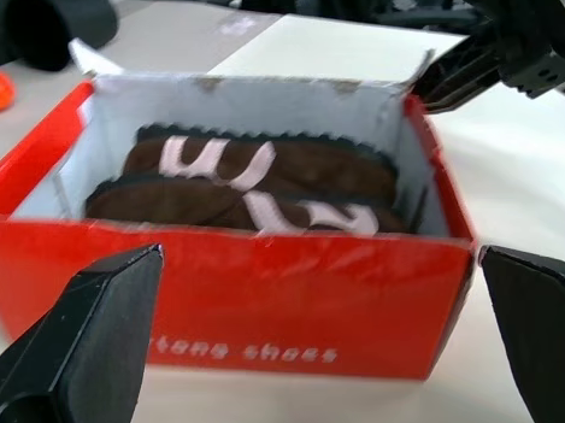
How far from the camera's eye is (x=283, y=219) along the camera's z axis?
0.219 meters

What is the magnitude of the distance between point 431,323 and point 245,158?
0.454 feet

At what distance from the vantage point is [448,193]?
0.696 ft

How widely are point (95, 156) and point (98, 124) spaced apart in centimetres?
2.2

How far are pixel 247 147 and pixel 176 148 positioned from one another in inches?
1.59

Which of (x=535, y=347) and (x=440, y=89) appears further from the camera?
(x=440, y=89)

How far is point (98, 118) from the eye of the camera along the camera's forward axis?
0.964 feet

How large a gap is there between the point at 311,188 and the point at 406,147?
0.066 metres

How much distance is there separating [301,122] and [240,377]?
0.163m

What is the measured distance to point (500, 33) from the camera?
10.07 inches

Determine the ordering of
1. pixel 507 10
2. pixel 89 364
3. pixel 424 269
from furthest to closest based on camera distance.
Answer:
pixel 507 10
pixel 424 269
pixel 89 364

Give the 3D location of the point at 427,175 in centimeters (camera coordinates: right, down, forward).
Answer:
(7.4, -1.8, 24.5)

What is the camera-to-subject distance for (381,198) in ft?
0.869

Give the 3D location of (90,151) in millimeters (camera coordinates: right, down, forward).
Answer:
(-113, -35, 281)

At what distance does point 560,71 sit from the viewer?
245 millimetres

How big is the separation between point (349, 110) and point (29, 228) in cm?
19.5

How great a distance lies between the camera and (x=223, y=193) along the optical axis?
235 millimetres

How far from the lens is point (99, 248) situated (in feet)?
0.571

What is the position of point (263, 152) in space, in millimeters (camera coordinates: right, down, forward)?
(-11, -33, 274)

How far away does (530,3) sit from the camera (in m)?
0.239

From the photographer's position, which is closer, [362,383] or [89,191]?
[362,383]

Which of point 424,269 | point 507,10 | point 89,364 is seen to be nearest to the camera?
point 89,364

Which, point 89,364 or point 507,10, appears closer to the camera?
point 89,364
